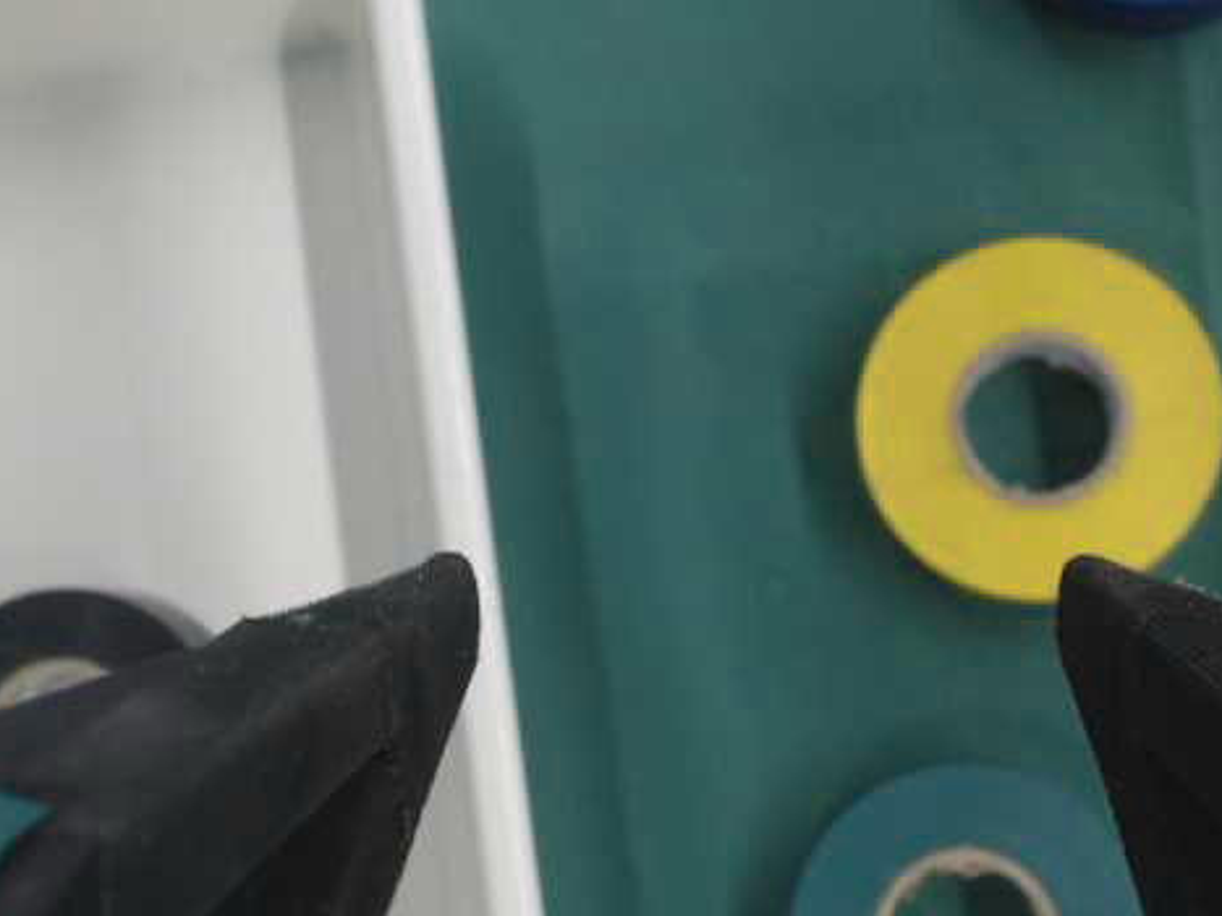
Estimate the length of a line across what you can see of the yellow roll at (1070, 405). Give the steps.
True size ≈ 7.4 cm
Opposite edges: (866, 477), (1211, 356)
Size in pixels = √((1211 − 866)² + (477 − 356)²) = 366 px
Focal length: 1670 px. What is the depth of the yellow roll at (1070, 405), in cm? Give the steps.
Distance = focal length × true size / size in pixels = 1670 × 7.4 / 366 = 33.8 cm
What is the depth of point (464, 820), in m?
0.327
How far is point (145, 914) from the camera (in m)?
0.095
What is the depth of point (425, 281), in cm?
32.7
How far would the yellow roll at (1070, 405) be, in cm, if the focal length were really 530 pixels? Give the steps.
Distance = focal length × true size / size in pixels = 530 × 7.4 / 366 = 10.7 cm
